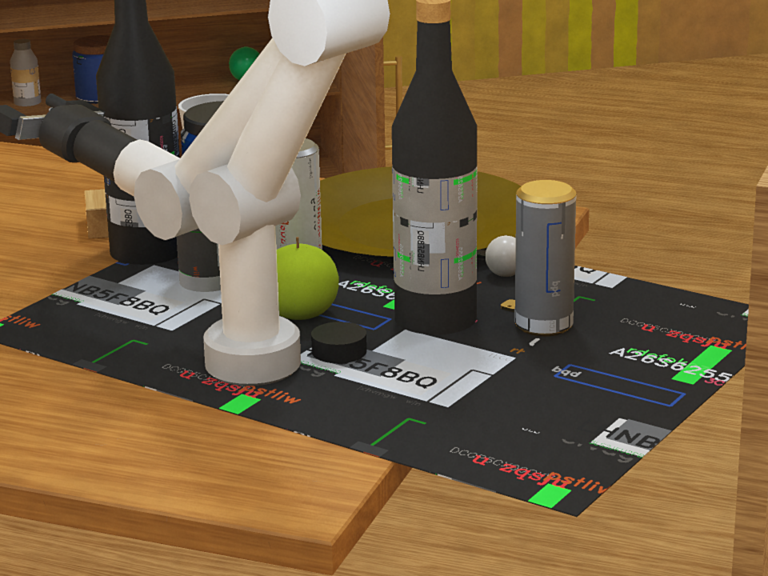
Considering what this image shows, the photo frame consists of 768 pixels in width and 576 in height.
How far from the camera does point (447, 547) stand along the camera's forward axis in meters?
2.679

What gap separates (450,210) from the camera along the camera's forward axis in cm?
168.6

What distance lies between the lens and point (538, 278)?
1.699 m

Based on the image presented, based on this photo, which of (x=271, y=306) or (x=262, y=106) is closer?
(x=262, y=106)

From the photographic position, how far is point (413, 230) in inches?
66.84

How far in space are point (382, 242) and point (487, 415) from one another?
1.280 feet

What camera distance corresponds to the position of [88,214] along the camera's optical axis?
1.956 meters

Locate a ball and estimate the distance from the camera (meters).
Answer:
(502, 256), 1.830 meters

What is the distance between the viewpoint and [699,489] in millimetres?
2820

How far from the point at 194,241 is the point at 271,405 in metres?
0.265

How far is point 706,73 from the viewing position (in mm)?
4759

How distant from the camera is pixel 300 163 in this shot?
1797 mm

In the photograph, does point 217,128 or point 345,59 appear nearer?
point 217,128

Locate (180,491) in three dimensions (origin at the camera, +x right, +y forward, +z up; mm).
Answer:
(-157, 1475, -157)

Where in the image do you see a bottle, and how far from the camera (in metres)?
[434, 189], 1.677 metres

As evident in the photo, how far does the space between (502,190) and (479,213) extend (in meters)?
0.047

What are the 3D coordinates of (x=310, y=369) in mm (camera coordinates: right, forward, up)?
(-65, 1670, -71)

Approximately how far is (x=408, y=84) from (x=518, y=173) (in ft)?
2.263

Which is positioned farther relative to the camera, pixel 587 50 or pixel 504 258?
pixel 587 50
